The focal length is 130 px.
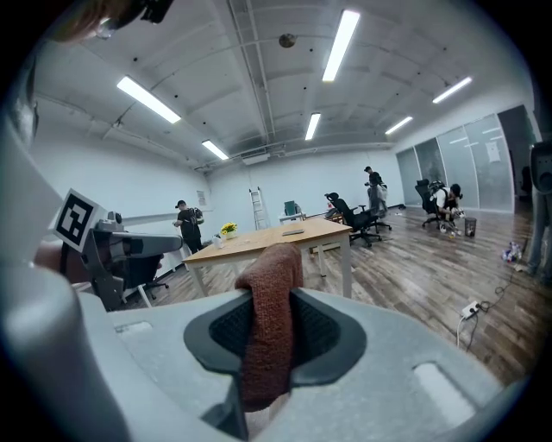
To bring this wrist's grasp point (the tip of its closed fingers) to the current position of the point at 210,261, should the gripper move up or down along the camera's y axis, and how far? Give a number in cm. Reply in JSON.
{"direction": "down", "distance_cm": 20.9}

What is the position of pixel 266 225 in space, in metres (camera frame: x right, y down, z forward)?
(-0.383, 0.123, 4.895)

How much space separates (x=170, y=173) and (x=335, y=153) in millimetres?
5774

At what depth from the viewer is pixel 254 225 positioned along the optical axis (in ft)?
16.139

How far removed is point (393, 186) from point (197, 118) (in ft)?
23.971

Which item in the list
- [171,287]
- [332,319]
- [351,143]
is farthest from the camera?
[351,143]

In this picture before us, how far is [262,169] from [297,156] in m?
1.417

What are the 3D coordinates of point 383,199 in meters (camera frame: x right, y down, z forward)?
(2.233, -0.477, 2.271)

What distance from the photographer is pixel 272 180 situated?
4.763 m

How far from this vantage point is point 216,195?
4949 millimetres

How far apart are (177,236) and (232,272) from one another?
2348 millimetres

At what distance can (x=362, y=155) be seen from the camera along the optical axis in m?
4.484

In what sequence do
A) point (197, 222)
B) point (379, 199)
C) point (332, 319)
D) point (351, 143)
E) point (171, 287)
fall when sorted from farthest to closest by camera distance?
point (351, 143) → point (197, 222) → point (379, 199) → point (171, 287) → point (332, 319)

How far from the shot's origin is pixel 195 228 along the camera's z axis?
9.074ft

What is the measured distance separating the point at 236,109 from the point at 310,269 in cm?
368.2

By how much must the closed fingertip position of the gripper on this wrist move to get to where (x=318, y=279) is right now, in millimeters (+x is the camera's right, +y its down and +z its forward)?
(527, 656, 1404)

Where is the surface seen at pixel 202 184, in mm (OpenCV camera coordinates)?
(-2878, -1472, 4505)

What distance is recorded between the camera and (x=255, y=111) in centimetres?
247.9

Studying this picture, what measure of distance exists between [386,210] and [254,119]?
377.8cm

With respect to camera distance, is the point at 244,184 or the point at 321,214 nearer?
the point at 321,214

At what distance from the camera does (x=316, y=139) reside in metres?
4.166

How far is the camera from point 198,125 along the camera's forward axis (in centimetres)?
241.4

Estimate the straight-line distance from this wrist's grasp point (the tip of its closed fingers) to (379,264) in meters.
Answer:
1.912

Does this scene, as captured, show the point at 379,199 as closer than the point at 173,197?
Yes

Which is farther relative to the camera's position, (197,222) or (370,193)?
(197,222)

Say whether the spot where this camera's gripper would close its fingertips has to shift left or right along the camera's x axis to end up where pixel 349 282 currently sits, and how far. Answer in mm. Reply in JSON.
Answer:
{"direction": "right", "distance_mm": 521}

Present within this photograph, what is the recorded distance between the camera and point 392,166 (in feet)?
14.360
